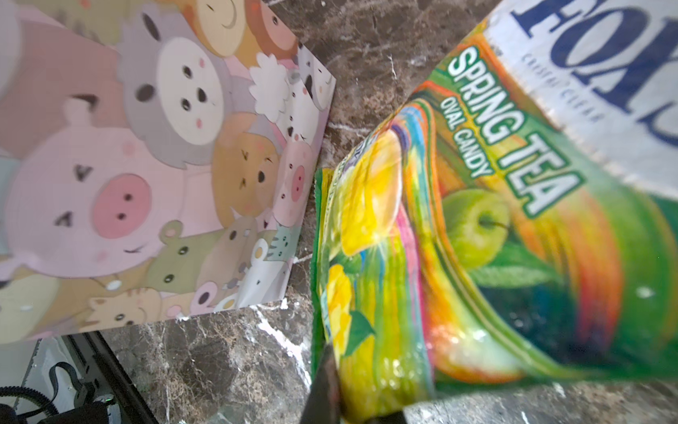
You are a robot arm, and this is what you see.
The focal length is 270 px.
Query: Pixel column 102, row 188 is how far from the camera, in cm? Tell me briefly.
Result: The distance from the camera to pixel column 102, row 188 is 11.3 cm.
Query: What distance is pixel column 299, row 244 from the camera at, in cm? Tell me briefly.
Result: From where the picture was taken, pixel column 299, row 244 is about 26.3 cm away.
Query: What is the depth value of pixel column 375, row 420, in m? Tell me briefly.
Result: Pixel column 375, row 420 sits 0.064 m from the camera.
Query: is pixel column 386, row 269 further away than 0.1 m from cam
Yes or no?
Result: No
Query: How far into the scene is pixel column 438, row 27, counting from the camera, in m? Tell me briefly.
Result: Looking through the camera, pixel column 438, row 27 is about 0.223 m away.
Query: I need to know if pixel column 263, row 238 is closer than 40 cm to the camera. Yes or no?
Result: Yes
